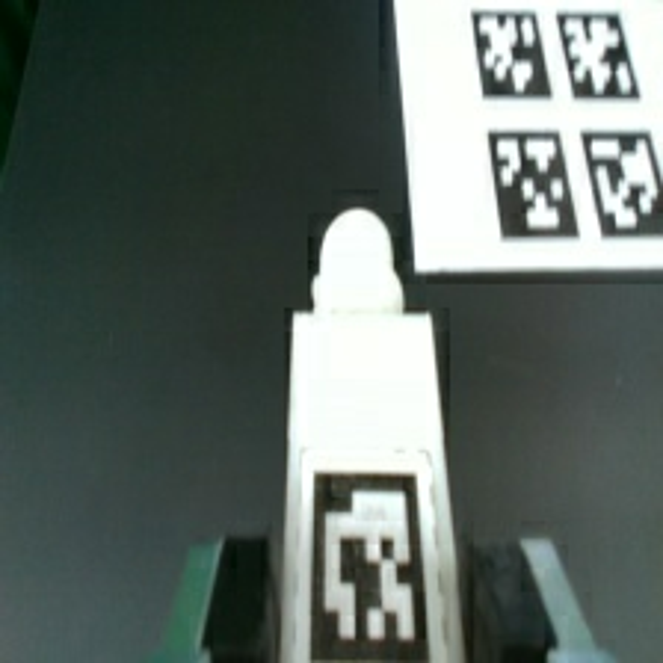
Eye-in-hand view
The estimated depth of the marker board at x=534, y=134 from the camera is 303 millimetres.
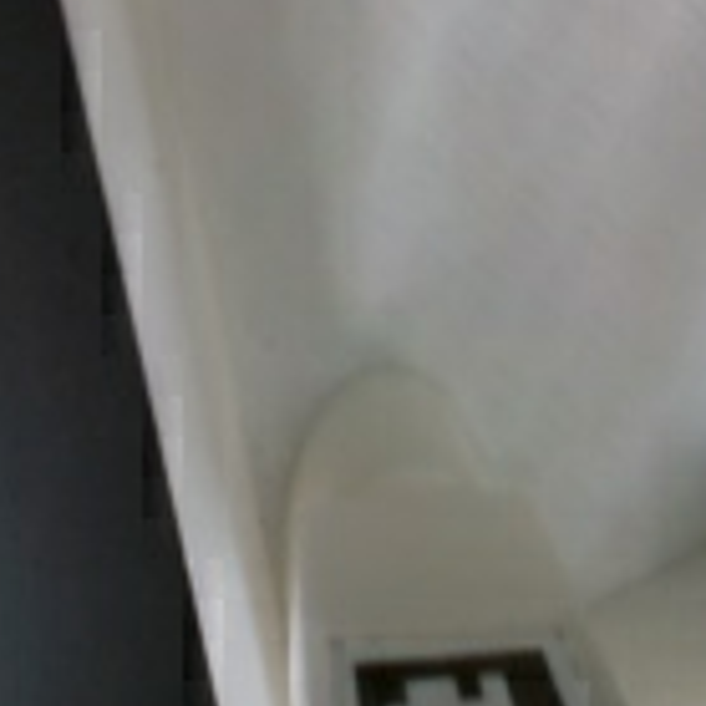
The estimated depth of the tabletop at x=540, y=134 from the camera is 128 millimetres.
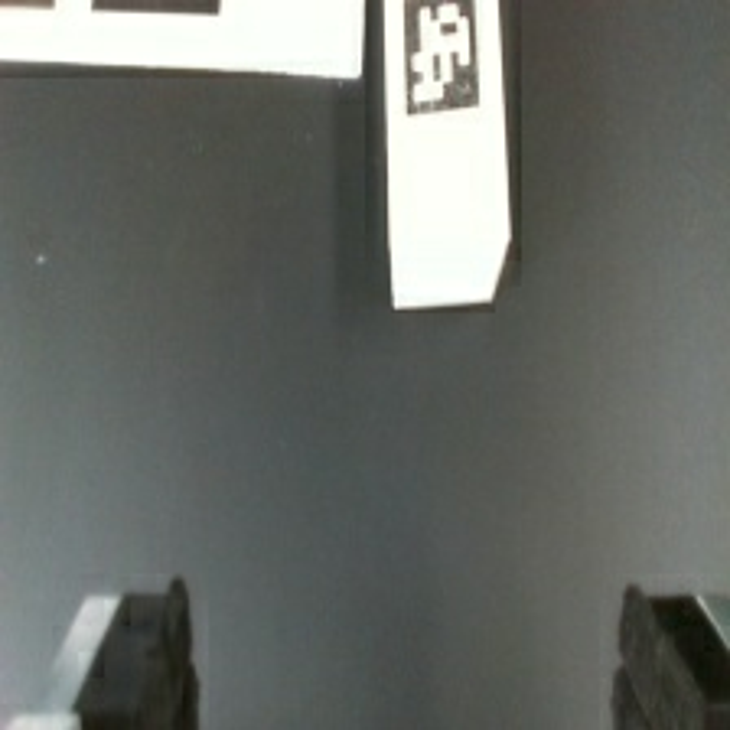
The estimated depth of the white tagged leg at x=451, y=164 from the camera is 133 millimetres.
